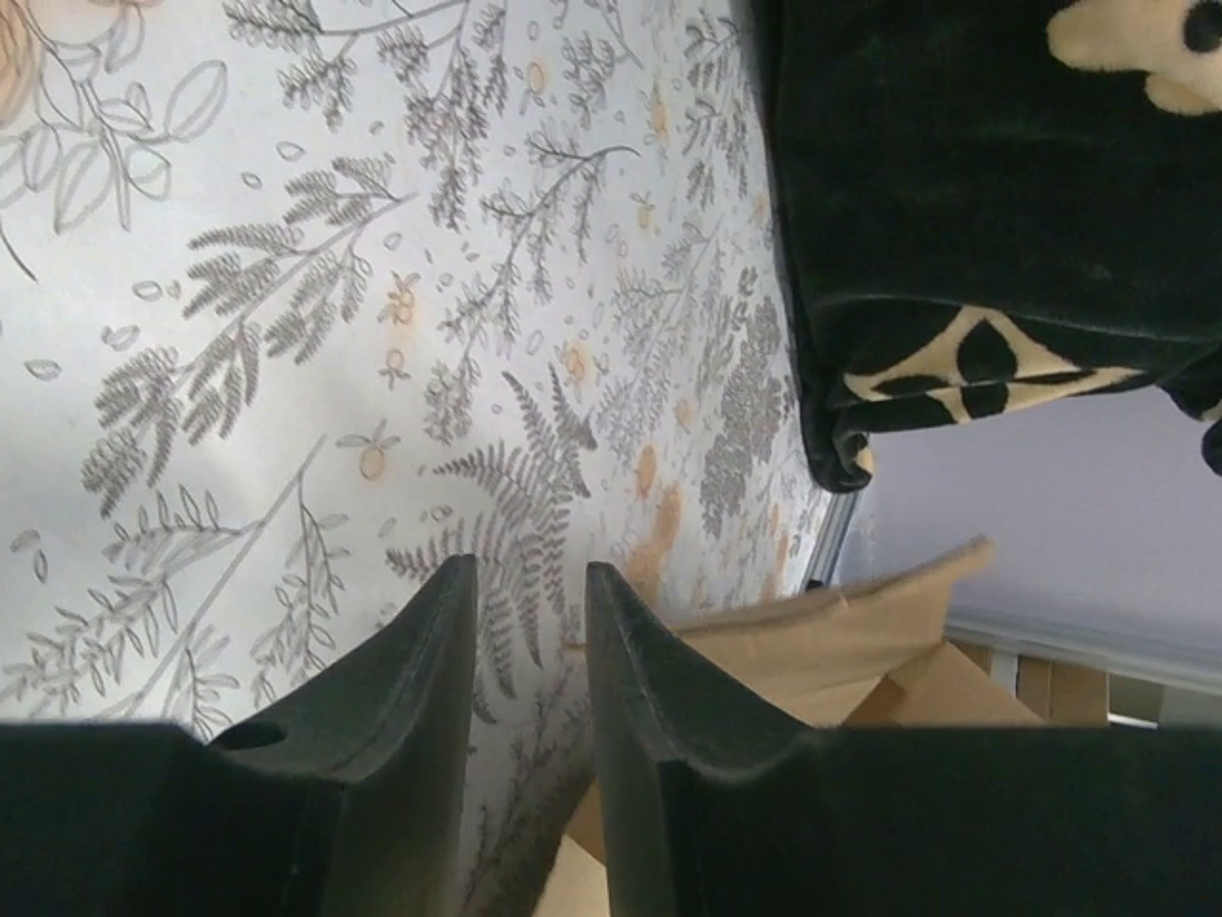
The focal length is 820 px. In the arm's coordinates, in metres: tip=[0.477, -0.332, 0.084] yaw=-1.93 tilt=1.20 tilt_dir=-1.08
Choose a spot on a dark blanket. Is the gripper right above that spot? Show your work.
Dark blanket: pixel (1068, 234)
Spot straight below the gripper: (263, 533)
Offset right in the picture ~ 0.376 m
Offset up in the picture ~ 0.111 m
Picture right, in the arm's axes = (cos(yaw), sin(yaw)) = (cos(-1.93), sin(-1.93)) = (-0.352, -0.936)
Picture up, in the arm's axes = (-sin(yaw), cos(yaw)) = (0.936, -0.352)
Move = offset right * picture right + offset up * picture up = 0.376 * (-0.352, -0.936) + 0.111 * (0.936, -0.352) = (-0.028, -0.391) m
Target = tip + move = (0.477, -0.332) + (-0.028, -0.391) = (0.449, -0.723) m
Distance to move = sqrt((-0.028)**2 + (-0.391)**2) = 0.392 m
Lined up (within 0.02 m)? 0.392 >= 0.02, so no
